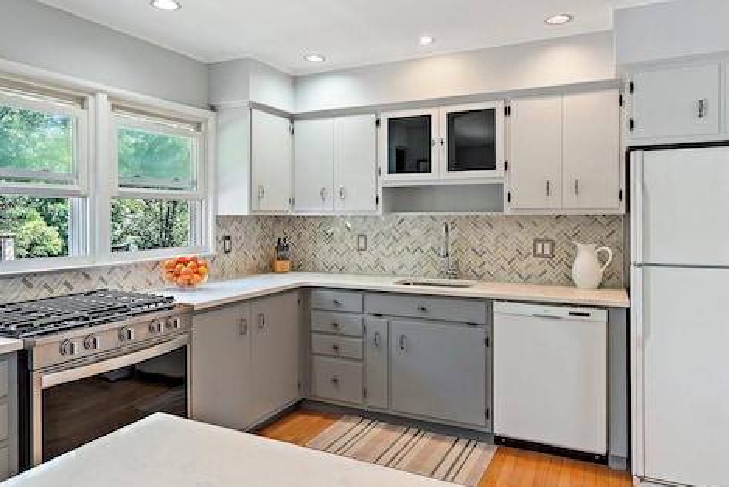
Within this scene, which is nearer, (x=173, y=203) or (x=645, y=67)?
(x=645, y=67)

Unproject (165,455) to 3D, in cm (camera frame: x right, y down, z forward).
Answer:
(-36, 39, 96)

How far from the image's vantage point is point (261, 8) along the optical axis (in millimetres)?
2780

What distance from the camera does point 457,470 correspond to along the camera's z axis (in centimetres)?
290

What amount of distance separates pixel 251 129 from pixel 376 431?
225 cm

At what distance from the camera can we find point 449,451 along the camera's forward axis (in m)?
3.13

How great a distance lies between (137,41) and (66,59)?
0.53 meters

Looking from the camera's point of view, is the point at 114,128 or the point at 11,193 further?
the point at 114,128

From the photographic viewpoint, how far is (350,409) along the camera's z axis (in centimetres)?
367

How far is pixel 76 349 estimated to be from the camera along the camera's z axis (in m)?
2.23

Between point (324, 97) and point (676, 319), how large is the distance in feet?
9.05

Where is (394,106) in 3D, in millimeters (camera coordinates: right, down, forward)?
(215, -994, 3728)

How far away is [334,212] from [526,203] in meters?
1.44

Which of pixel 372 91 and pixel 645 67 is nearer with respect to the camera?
pixel 645 67

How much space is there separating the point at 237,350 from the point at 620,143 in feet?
8.60

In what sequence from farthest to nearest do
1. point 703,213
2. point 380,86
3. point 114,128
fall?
1. point 380,86
2. point 114,128
3. point 703,213

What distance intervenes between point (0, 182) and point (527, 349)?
2948 millimetres

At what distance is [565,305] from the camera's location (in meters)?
2.95

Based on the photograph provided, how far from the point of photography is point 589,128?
3135mm

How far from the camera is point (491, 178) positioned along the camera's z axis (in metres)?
3.42

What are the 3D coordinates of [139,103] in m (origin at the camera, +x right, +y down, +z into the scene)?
(-1.40, -0.87, 3.22)

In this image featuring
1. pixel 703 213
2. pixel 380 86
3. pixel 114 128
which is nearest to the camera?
pixel 703 213

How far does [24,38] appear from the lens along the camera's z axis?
8.45ft
